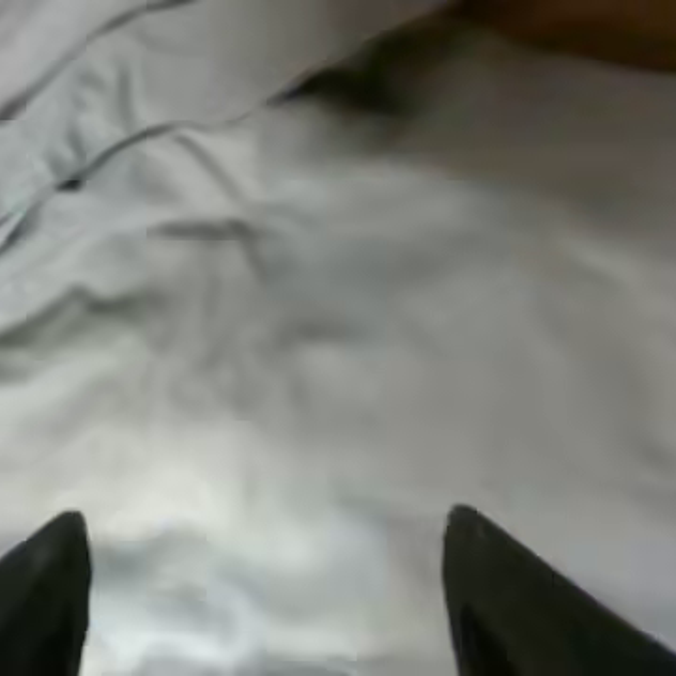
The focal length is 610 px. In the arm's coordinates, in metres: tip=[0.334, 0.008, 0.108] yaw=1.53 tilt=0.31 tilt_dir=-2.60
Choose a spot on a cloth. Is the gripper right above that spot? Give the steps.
Cloth: pixel (338, 325)
Where the gripper would land: (322, 379)
Gap right in the picture ≈ 0.004 m
Gap up in the picture ≈ 0.019 m
Picture right, in the arm's axes = (cos(yaw), sin(yaw)) = (cos(1.53), sin(1.53)) = (0.041, 0.999)
Picture up, in the arm's axes = (-sin(yaw), cos(yaw)) = (-0.999, 0.041)
Move = gap right × picture right + gap up × picture up = 0.004 × (0.041, 0.999) + 0.019 × (-0.999, 0.041) = (-0.019, 0.005) m
New position = tip + move = (0.334, 0.008) + (-0.019, 0.005) = (0.315, 0.013) m
Distance to move = √((-0.019)² + 0.005²) = 0.01965 m
Lined up (within 0.02 m)? 0.01965 < 0.02, so yes
